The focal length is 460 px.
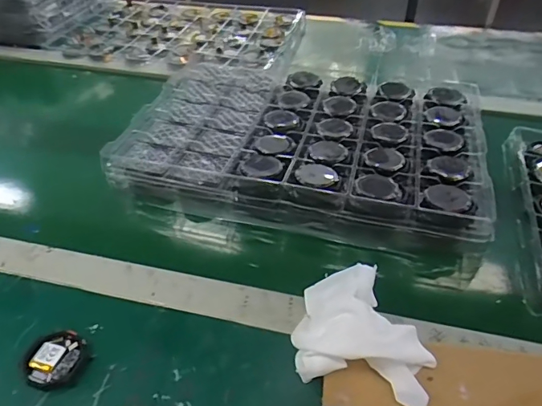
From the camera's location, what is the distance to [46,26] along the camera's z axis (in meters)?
0.874

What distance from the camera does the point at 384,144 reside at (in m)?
0.559

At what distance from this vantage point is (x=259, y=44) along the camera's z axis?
0.868 meters

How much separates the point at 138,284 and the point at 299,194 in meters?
0.192

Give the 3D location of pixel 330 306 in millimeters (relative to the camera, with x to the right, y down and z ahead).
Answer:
(47, 82, 360)

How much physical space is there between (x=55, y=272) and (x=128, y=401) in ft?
0.555

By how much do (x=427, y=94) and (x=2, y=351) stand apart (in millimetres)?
594

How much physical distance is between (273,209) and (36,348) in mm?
267

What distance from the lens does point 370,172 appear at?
20.45 inches

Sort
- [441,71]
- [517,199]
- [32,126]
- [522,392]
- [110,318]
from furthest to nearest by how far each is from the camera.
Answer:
[32,126], [441,71], [517,199], [110,318], [522,392]

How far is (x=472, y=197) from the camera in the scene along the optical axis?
490 millimetres

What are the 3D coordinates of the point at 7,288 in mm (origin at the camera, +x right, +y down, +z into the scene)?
(-258, 84, 448)

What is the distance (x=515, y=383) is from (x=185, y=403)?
10.18 inches

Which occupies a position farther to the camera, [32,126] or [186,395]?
[32,126]

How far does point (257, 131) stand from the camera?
0.600 meters

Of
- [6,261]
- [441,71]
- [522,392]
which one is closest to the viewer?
[522,392]

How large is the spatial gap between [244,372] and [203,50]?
630 millimetres

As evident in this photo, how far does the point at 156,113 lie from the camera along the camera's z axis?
632 mm

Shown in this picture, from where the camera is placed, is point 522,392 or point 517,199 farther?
point 517,199

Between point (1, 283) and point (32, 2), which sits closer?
point (1, 283)

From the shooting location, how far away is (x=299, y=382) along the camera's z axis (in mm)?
369

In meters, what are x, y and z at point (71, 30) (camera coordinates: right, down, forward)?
(-0.398, -0.343, 0.905)

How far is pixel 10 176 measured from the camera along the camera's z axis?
1.131 metres
